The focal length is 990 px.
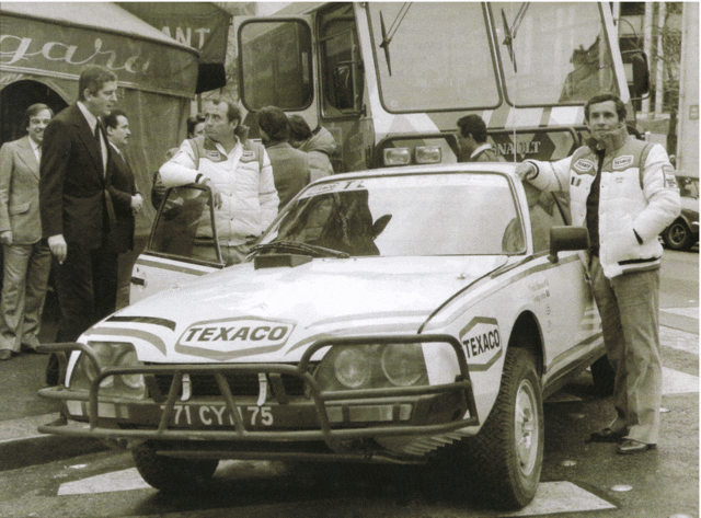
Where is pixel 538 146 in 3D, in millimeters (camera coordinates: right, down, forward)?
(1791, -1076, 9422)

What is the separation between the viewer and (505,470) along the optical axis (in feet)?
13.0

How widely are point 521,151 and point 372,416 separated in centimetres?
624

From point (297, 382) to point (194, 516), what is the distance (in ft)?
3.57

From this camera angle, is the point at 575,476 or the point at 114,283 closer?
the point at 575,476

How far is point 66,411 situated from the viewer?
158 inches

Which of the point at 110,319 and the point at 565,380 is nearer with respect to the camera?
the point at 110,319

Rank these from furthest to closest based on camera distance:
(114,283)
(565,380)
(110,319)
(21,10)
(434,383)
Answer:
(21,10), (114,283), (565,380), (110,319), (434,383)

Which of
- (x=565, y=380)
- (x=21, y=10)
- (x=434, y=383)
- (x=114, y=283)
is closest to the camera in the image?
(x=434, y=383)

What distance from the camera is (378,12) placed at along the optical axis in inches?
362

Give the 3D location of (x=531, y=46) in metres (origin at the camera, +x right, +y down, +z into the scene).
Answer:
(1.74, -2.04, 9.49)

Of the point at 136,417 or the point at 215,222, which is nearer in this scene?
the point at 136,417

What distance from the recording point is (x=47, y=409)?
20.2 ft

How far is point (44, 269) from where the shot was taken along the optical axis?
8289 millimetres

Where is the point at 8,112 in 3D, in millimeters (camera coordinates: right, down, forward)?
(-3402, -1459, 9820)

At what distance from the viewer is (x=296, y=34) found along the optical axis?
9.52m

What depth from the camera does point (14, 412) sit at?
6.08m

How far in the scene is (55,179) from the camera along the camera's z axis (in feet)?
19.5

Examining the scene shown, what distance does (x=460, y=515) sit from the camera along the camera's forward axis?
4121 millimetres

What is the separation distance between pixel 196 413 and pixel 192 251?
2014 mm

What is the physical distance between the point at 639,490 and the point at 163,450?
2.18 metres

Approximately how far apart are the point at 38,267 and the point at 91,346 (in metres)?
4.50

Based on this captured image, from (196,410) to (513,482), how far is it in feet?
4.34
